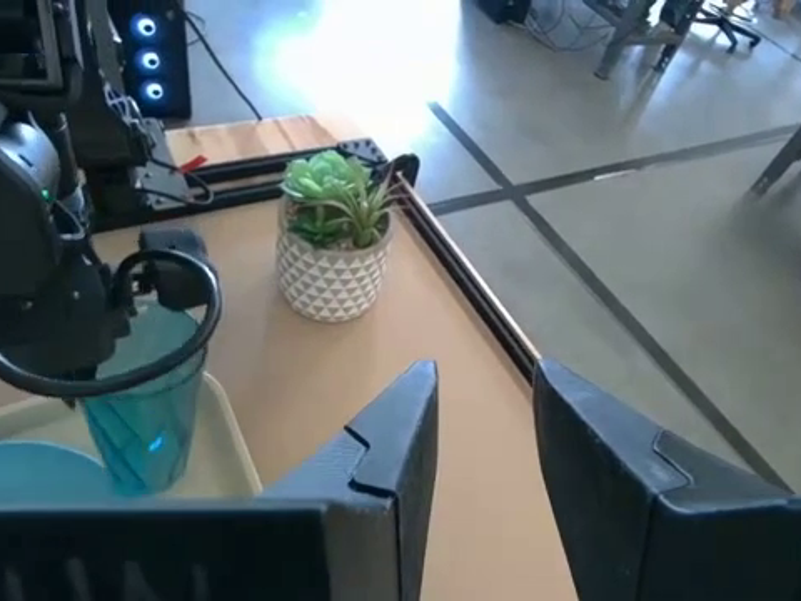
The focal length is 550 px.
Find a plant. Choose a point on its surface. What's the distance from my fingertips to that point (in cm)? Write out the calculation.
Where the fingertips would meet: pixel (497, 396), depth ~ 10.9 cm
Plant: pixel (339, 211), depth ~ 60.4 cm
Forward = object depth - fingertip depth = 60.4 - 10.9 = 49.5 cm
Right of the fingertips ~ -12.7 cm
Down from the fingertips ~ -12.1 cm
Distance = sqrt(forward**2 + right**2 + down**2) = sqrt(49.5**2 + (-12.7)**2 + (-12.1)**2) = 52.5 cm
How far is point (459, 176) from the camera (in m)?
2.624
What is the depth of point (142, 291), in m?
0.313
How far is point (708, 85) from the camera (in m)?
4.038
